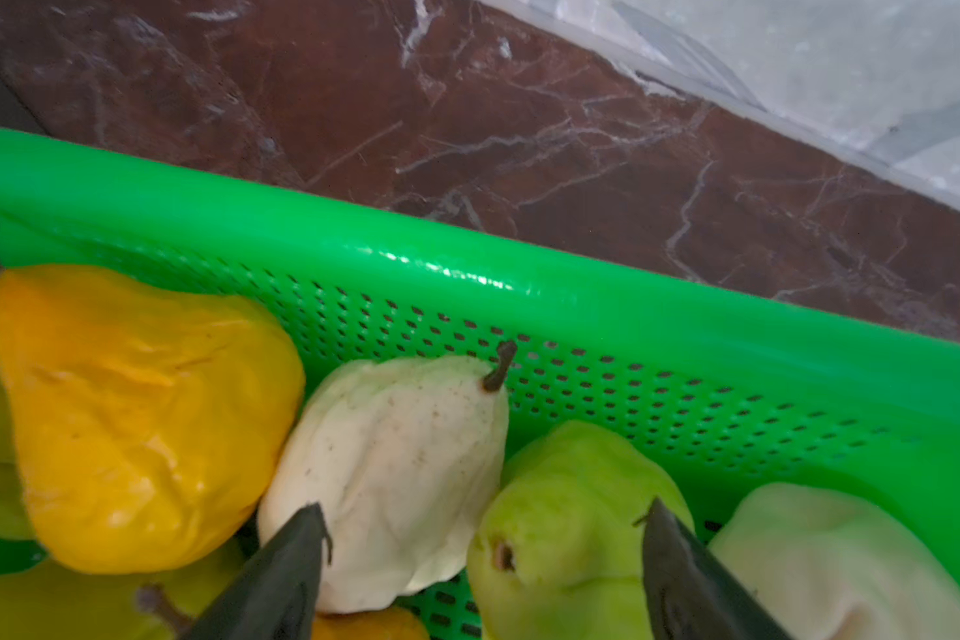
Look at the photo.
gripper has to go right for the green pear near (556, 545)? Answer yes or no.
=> yes
